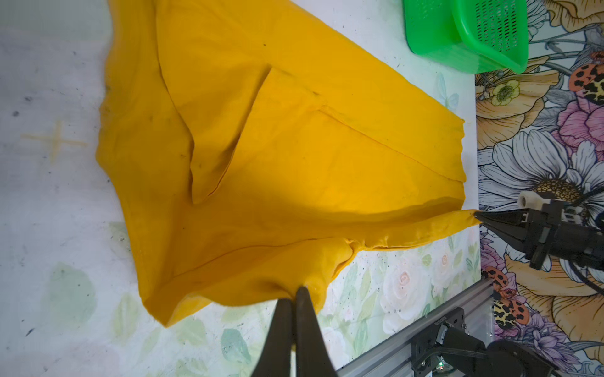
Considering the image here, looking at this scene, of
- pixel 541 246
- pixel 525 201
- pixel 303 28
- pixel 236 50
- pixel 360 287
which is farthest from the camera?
pixel 525 201

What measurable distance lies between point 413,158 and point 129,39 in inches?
17.00

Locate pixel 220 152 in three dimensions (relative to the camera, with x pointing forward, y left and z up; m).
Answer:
(0.204, 0.071, 0.026)

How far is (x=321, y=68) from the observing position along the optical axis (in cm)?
28.4

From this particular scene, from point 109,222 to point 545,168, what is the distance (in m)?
0.848

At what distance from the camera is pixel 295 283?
9.4 centimetres

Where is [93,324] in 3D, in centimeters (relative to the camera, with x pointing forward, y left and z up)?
(16.4, 15.6, -10.4)

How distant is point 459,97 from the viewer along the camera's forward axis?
1.702 ft

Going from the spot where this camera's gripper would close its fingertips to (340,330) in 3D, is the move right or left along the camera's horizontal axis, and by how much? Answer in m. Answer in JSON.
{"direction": "right", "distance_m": 0.066}

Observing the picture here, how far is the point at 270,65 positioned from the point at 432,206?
1.304ft

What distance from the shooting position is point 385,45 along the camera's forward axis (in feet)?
1.208

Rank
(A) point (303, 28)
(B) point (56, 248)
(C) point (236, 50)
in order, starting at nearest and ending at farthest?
1. (B) point (56, 248)
2. (C) point (236, 50)
3. (A) point (303, 28)

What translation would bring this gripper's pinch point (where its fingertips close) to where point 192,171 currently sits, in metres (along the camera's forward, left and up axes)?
(0.097, 0.091, 0.060)

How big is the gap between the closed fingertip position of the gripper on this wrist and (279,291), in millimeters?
8

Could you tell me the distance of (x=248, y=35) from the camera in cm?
22.7

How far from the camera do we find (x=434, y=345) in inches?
16.01

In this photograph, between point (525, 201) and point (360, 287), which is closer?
point (360, 287)

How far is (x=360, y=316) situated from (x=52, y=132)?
1.287 feet

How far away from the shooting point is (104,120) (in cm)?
16.2

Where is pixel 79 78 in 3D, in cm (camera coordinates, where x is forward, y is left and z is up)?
(16.3, 16.6, 7.4)

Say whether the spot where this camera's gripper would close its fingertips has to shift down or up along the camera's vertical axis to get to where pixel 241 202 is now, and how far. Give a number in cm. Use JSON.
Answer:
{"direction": "up", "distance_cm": 3.0}

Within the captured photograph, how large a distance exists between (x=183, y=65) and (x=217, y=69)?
0.098 feet

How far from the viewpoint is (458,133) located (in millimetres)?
497

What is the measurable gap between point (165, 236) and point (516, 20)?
0.803 meters

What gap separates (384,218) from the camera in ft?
1.149

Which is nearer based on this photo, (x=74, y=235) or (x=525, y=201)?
(x=74, y=235)

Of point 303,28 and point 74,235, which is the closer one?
point 74,235
